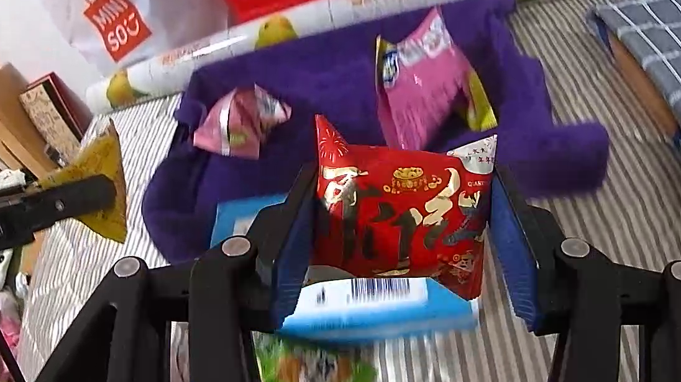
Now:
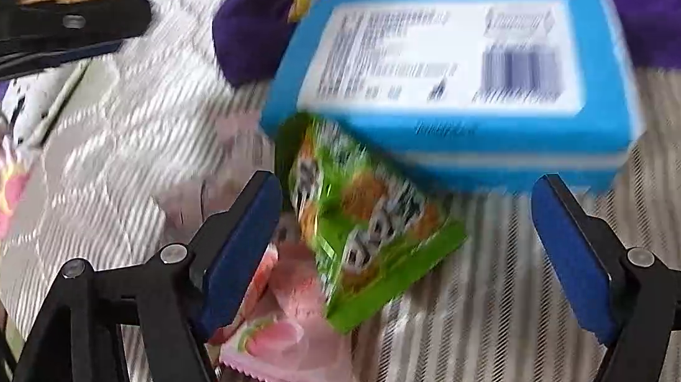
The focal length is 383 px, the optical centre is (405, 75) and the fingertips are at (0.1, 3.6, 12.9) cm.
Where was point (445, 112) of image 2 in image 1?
[329, 314]
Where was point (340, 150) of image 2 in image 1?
[266, 345]
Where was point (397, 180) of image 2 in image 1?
[311, 353]
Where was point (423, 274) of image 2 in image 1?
out of view
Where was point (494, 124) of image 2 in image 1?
[363, 319]
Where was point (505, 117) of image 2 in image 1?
[370, 313]
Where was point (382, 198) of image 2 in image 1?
[303, 369]
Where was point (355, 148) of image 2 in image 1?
[275, 342]
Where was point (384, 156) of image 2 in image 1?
[298, 340]
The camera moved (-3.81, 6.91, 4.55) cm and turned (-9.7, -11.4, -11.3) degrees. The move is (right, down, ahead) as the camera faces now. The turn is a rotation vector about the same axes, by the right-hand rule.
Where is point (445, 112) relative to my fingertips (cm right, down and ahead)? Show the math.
In image 1: (329, 314)
Lens distortion: too large to triangulate
Depth by eye ≈ 14.0 cm
Right of the camera = (x - centre x) × depth / focal length = (445 - 405) × 14.0 / 383 = 1.5 cm
Down from the camera = (y - centre y) × depth / focal length = (112 - 75) × 14.0 / 383 = 1.4 cm
From the fingertips = (right, down, depth) - fingertips = (1.5, 1.4, 14.0) - (0.1, 3.6, 12.9) = (1.4, -2.2, 1.1) cm
Would the fingertips close on that exact spot? no
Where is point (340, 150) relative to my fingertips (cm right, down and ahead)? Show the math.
In image 1: (266, 345)
Lens distortion: too large to triangulate
Depth by eye ≈ 14.0 cm
Right of the camera = (x - centre x) × depth / focal length = (340 - 405) × 14.0 / 383 = -2.4 cm
Down from the camera = (y - centre y) × depth / focal length = (150 - 75) × 14.0 / 383 = 2.7 cm
From the fingertips = (right, down, depth) - fingertips = (-2.4, 2.7, 14.0) - (0.1, 3.6, 12.9) = (-2.5, -0.9, 1.1) cm
Would the fingertips close on that exact spot? maybe
